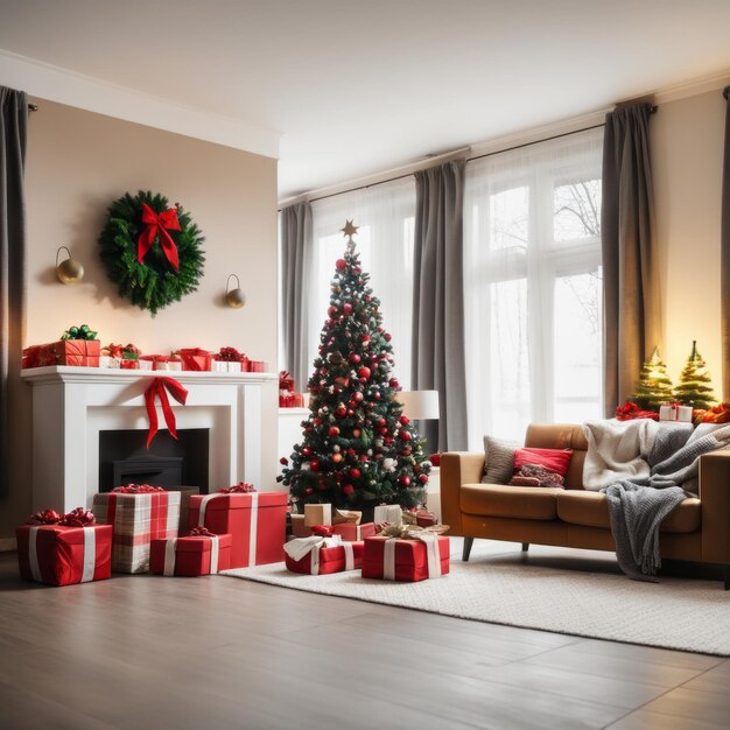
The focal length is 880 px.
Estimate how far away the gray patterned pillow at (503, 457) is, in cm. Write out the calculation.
Edge pixels: (500, 438), (500, 484)
Real span ~ 27.5 cm
Span in the image = 484 - 438 = 46 px
Distance = focal length * real span / span in the image = 880 * 27.5 / 46 = 526.1 cm
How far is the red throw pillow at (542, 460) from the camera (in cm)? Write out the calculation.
Edge pixels: (513, 457), (569, 463)
Real span ~ 34.0 cm
Span in the image = sqrt((569 - 513)**2 + (463 - 457)**2) = 56 px
Distance = focal length * real span / span in the image = 880 * 34.0 / 56 = 534.3 cm
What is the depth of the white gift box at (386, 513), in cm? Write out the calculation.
Edge pixels: (373, 515), (402, 515)
Real span ~ 18.0 cm
Span in the image = 402 - 373 = 29 px
Distance = focal length * real span / span in the image = 880 * 18.0 / 29 = 546.2 cm
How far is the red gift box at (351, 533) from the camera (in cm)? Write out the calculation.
Edge pixels: (333, 532), (375, 531)
Real span ~ 25.1 cm
Span in the image = sqrt((375 - 333)**2 + (532 - 531)**2) = 42 px
Distance = focal length * real span / span in the image = 880 * 25.1 / 42 = 525.9 cm
